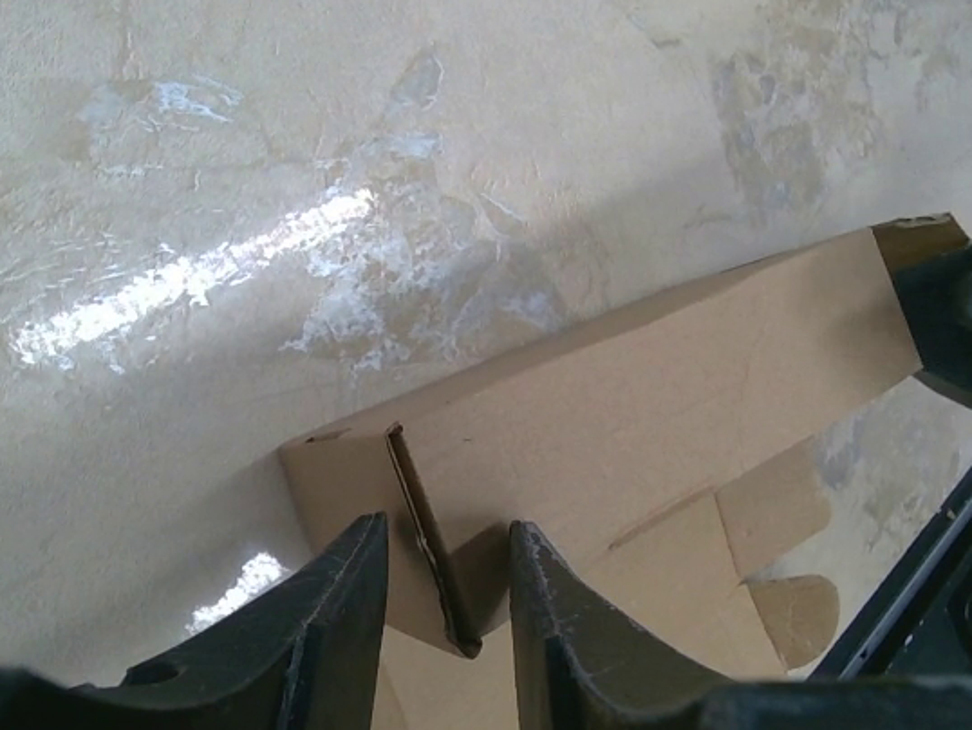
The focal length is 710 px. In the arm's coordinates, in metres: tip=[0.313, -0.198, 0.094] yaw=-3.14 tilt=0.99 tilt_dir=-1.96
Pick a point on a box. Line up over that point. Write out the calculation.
Box: at (647, 430)
Where the gripper would land: (446, 530)
Gap right in the image ≈ 0.050 m
Gap up in the image ≈ 0.022 m
Image right, in the arm's axes = (cos(yaw), sin(yaw)) = (cos(-3.14), sin(-3.14)) = (-1.000, -0.002)
Image up, in the arm's axes = (-sin(yaw), cos(yaw)) = (0.002, -1.000)
Move = gap right × image right + gap up × image up = 0.050 × (-1.000, -0.002) + 0.022 × (0.002, -1.000) = (-0.050, -0.022) m
Target = tip + move = (0.313, -0.198) + (-0.050, -0.022) = (0.263, -0.220) m
Length of the move = √((-0.050)² + (-0.022)²) = 0.055 m
Lined up already (within 0.02 m)? 0.055 ≥ 0.02, so no
